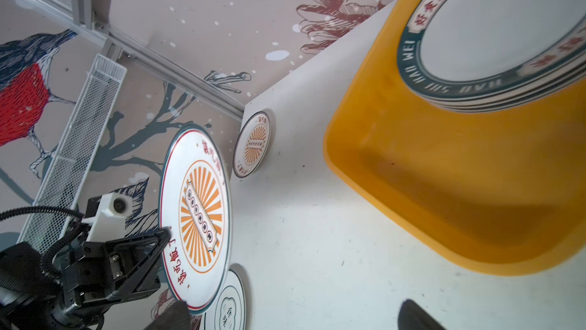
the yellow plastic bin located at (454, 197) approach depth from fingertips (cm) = 14
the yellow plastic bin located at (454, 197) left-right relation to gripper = right
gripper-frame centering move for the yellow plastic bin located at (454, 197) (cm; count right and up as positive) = 18, -3
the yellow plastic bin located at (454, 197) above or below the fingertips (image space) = above
